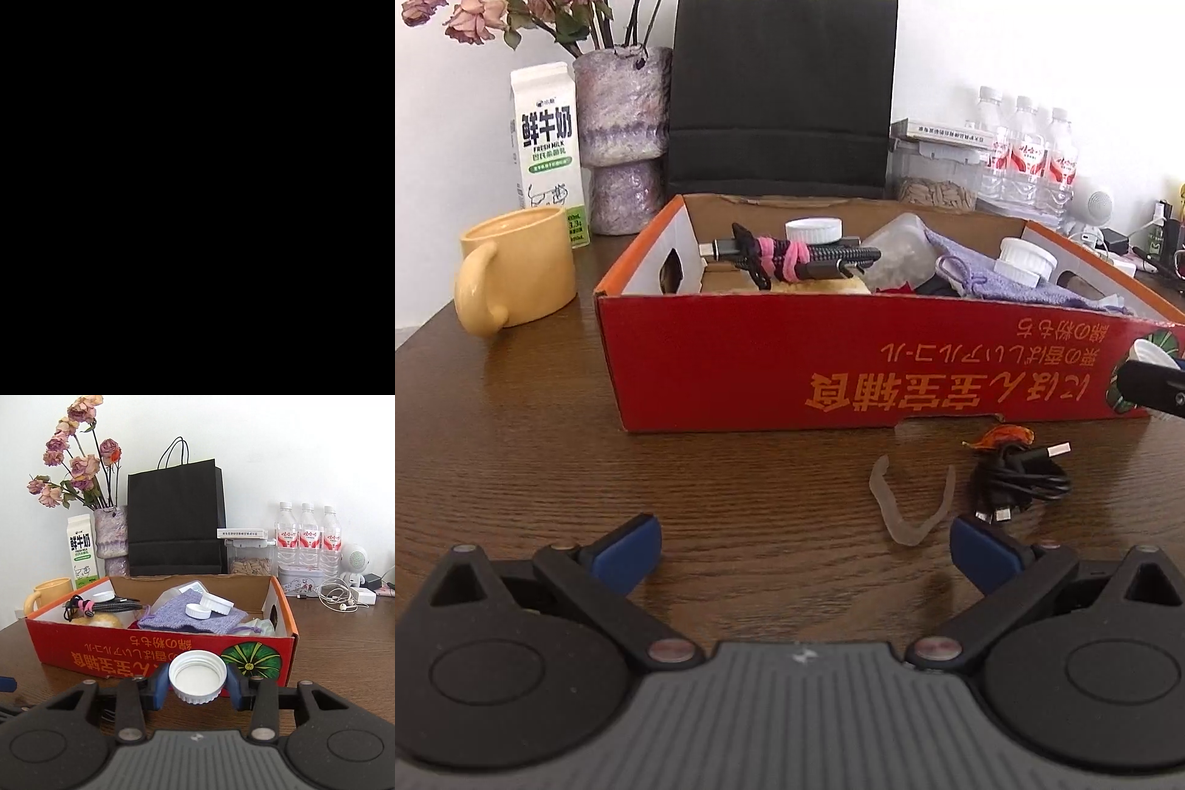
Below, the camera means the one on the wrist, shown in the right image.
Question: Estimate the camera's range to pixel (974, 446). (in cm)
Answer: 20.4 centimetres or so.

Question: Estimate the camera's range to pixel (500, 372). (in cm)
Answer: 25.3 centimetres or so.

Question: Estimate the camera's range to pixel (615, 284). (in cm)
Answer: 18.2 centimetres or so.

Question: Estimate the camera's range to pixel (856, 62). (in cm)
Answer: 40.5 centimetres or so.

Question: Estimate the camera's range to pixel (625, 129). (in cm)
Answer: 43.0 centimetres or so.

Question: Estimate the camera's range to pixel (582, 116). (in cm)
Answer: 41.6 centimetres or so.

